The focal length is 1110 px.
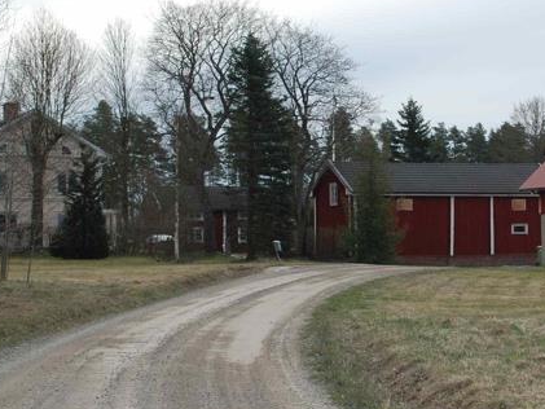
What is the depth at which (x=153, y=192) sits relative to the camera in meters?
67.9

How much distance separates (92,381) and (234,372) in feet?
6.47

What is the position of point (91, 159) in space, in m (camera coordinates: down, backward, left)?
(-2.49, -63.97, 10.05)

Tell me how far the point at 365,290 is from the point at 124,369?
1710 centimetres

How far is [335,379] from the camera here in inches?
580

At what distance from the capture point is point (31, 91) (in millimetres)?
61646

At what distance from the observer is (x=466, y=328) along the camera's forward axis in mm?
19433

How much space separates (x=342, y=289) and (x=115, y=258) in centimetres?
3216

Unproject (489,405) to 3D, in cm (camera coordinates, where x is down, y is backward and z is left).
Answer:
(206, -1113, -221)

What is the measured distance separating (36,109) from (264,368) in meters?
46.7

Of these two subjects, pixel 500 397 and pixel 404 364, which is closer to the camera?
pixel 500 397

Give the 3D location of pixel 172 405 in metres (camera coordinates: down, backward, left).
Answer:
(2.25, -12.57, 1.10)

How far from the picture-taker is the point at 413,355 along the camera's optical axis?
1563cm

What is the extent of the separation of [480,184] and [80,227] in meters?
21.7

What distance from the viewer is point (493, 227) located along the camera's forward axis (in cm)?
6032

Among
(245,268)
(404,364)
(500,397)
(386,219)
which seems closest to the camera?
(500,397)

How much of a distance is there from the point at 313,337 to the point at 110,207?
5361cm

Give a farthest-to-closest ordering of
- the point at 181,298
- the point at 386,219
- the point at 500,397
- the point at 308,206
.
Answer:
the point at 308,206
the point at 386,219
the point at 181,298
the point at 500,397

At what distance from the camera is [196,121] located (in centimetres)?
6536

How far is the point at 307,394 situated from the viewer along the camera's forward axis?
44.1 ft

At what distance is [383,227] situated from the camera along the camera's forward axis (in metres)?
54.1

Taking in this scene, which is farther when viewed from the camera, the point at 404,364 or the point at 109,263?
the point at 109,263

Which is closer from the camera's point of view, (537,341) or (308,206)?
(537,341)
